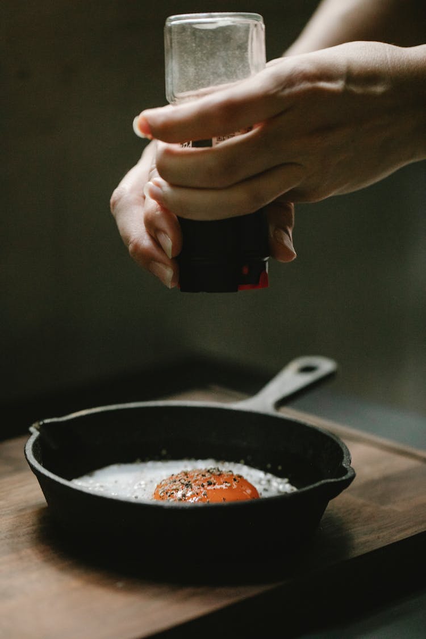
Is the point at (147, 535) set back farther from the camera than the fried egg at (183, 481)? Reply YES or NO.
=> NO
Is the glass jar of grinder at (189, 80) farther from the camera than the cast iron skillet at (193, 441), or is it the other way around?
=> the cast iron skillet
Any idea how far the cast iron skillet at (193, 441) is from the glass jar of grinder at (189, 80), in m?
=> approx. 0.216 metres
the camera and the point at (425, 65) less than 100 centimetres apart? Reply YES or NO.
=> YES
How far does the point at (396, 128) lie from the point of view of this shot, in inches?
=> approx. 20.0 inches
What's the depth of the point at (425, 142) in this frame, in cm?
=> approx. 54.0 centimetres
